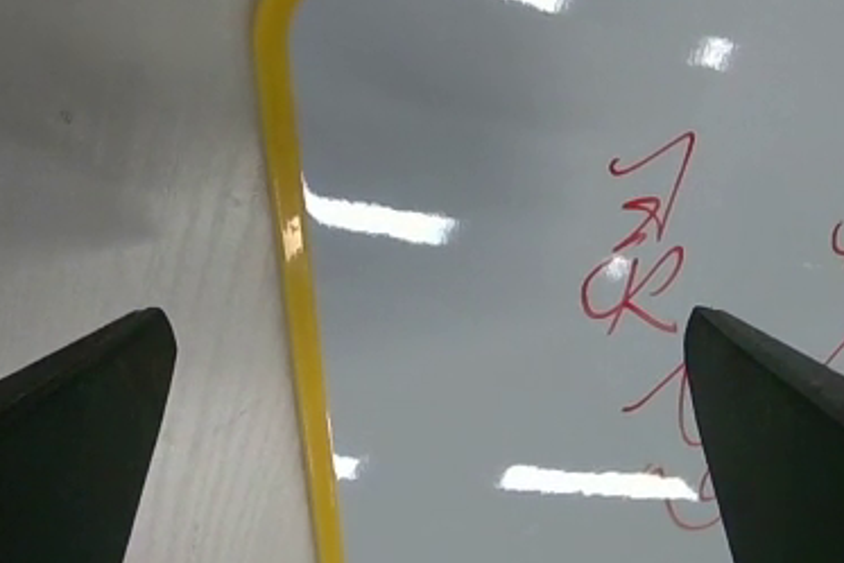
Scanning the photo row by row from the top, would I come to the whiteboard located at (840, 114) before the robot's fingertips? Yes.
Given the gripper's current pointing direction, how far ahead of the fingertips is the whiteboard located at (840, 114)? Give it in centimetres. Roughly 6.9 cm.
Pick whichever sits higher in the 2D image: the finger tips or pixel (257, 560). The finger tips.
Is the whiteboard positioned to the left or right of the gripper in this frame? Right.
